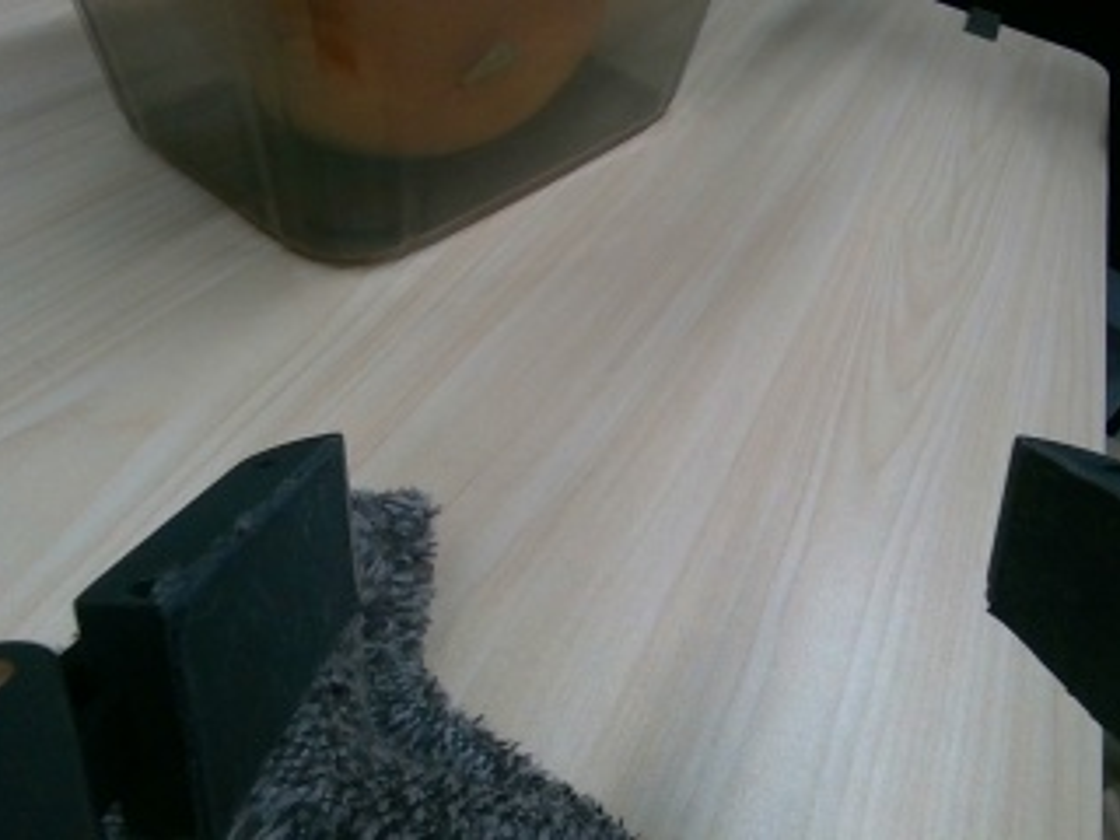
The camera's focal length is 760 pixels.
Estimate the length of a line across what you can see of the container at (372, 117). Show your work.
True size ~ 18.2 cm
Opposite edges: (138, 131), (638, 131)
Size in pixels = 638 - 138 = 500 px
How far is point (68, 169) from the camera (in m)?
0.246
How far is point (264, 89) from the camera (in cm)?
19.7
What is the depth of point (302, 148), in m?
0.208
